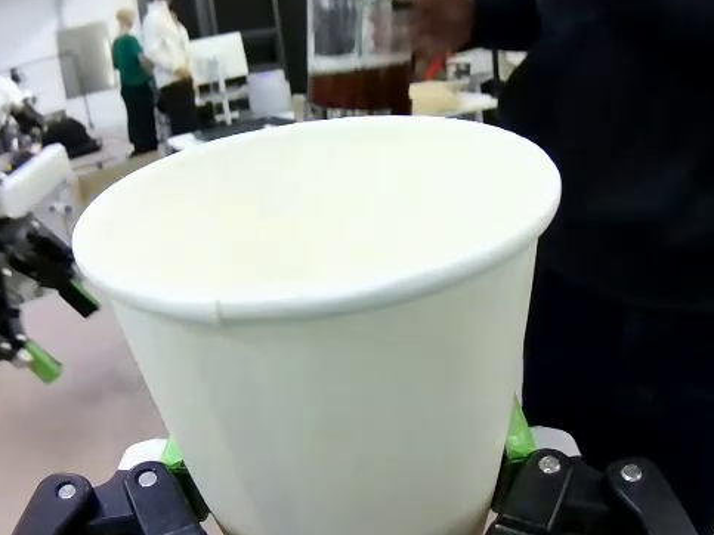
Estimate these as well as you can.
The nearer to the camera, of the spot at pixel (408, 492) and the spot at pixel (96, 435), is the spot at pixel (408, 492).
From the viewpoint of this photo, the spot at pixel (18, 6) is 470 cm away.
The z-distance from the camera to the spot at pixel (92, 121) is 564 cm.
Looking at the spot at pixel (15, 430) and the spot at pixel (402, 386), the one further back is the spot at pixel (15, 430).
